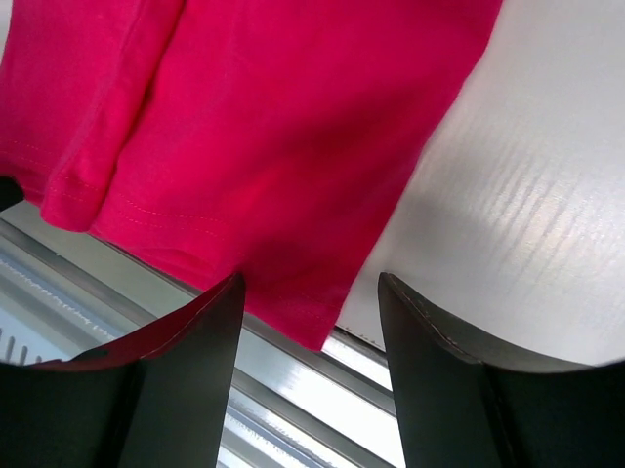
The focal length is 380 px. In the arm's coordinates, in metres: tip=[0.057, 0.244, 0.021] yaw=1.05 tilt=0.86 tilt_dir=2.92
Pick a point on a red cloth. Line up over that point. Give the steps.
Red cloth: at (220, 136)
Going straight down, the gripper lands at: (312, 282)
Gap right in the picture ≈ -0.031 m
Gap up in the picture ≈ 0.056 m
Picture right, in the arm's axes = (cos(yaw), sin(yaw)) = (cos(1.05), sin(1.05)) = (0.498, 0.867)
Picture up, in the arm's axes = (-sin(yaw), cos(yaw)) = (-0.867, 0.498)
Move = gap right · picture right + gap up · picture up = -0.031 · (0.498, 0.867) + 0.056 · (-0.867, 0.498) = (-0.064, 0.001) m
New position = tip + move = (0.057, 0.244) + (-0.064, 0.001) = (-0.007, 0.245) m
Distance to move = √((-0.064)² + 0.001²) = 0.064 m
Already lined up (within 0.02 m)? 0.064 ≥ 0.02, so no
